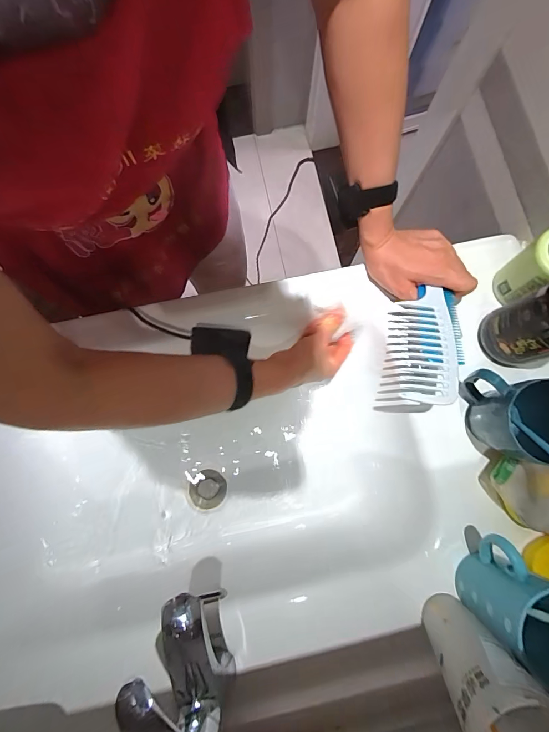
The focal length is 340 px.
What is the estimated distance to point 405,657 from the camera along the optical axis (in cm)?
38.2

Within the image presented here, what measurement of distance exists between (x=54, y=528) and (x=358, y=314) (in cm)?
55.9

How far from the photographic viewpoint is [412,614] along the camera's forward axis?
0.40 metres

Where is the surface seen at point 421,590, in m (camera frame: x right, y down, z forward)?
(0.173, 0.265, 0.406)

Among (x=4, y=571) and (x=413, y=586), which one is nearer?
(x=413, y=586)

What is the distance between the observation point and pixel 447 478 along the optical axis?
0.44 meters

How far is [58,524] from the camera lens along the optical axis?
20.88 inches

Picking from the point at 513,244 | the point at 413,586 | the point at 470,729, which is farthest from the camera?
the point at 513,244

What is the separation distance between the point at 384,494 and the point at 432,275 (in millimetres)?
297

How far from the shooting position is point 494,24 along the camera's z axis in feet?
1.50

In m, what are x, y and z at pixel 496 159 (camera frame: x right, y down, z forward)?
(0.318, -0.295, 0.491)

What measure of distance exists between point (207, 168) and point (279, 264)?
87.5 centimetres

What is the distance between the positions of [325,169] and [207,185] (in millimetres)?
1060

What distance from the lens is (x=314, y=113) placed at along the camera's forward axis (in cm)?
134.1

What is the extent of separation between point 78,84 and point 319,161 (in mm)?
1403

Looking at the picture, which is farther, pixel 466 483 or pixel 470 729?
pixel 466 483

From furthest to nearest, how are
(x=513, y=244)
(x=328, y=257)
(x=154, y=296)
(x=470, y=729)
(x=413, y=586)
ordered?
(x=328, y=257)
(x=154, y=296)
(x=513, y=244)
(x=413, y=586)
(x=470, y=729)

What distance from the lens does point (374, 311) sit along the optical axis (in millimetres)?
471

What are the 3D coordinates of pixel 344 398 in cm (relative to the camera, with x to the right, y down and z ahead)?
(11.1, 5.3, 54.7)

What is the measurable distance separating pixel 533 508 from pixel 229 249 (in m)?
0.68

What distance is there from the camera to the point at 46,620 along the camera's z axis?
1.565 feet

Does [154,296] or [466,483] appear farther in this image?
[154,296]

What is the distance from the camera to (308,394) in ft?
1.85
